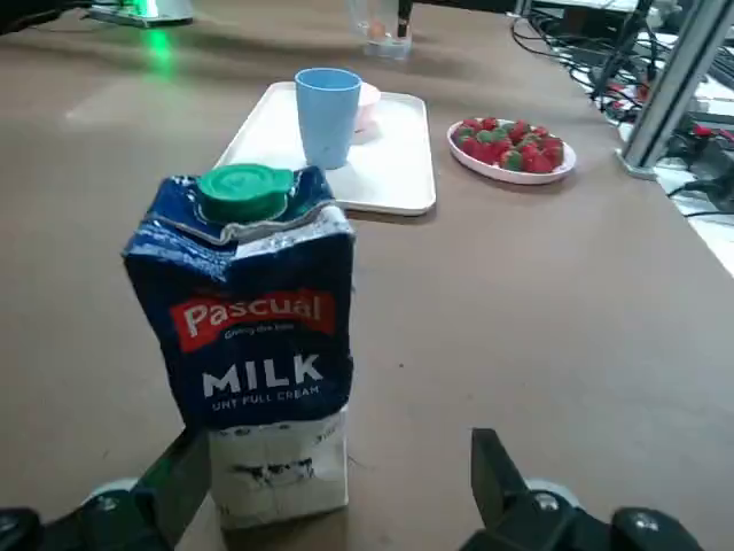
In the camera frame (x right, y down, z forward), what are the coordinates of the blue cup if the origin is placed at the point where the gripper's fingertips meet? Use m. [-0.037, -0.260, 0.337]
